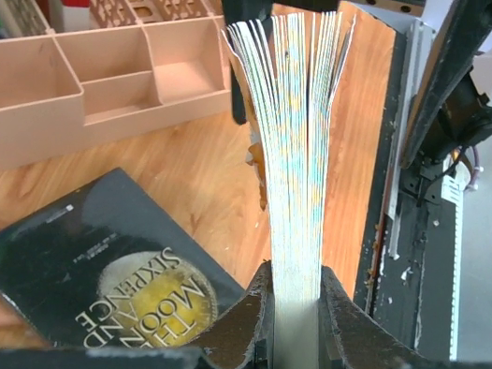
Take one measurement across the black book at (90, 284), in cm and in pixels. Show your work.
True size: about 14.8 cm
Endpoints: (41, 334), (164, 211)
Apparent size = sqrt((164 - 41)^2 + (334 - 211)^2) = 174 px
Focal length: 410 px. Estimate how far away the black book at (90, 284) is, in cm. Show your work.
Depth = focal length * true size / apparent size = 410 * 14.8 / 174 = 34.9 cm
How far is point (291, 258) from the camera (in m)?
0.111
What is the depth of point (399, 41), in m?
0.735
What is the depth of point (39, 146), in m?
0.368
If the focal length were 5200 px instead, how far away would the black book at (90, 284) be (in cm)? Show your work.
Depth = focal length * true size / apparent size = 5200 * 14.8 / 174 = 442.3 cm
